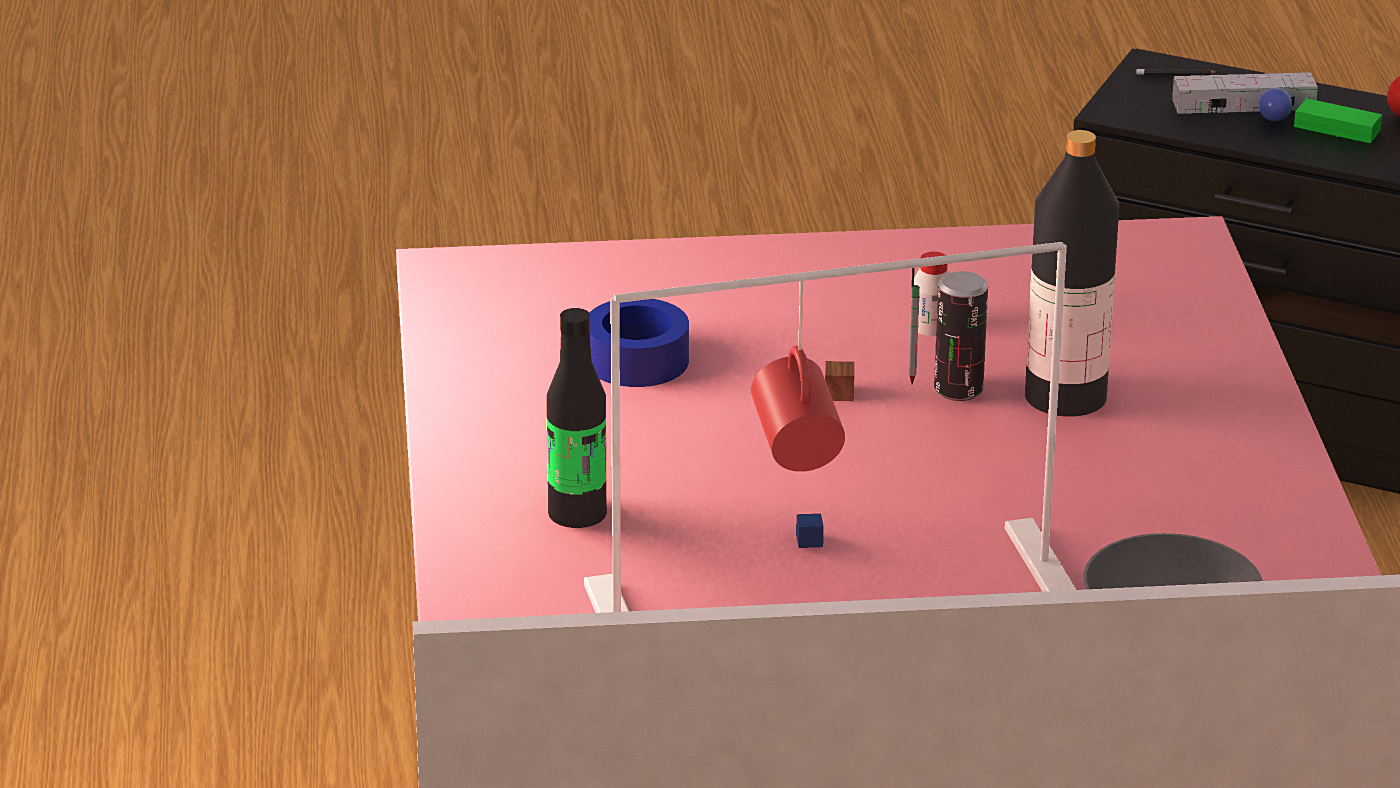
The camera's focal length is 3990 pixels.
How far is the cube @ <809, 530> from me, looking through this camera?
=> 4.01m
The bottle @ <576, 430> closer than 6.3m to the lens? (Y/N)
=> Y
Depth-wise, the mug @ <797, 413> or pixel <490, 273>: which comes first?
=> The mug @ <797, 413>
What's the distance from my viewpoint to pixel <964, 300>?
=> 4.21m
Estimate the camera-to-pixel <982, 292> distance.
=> 4.21m
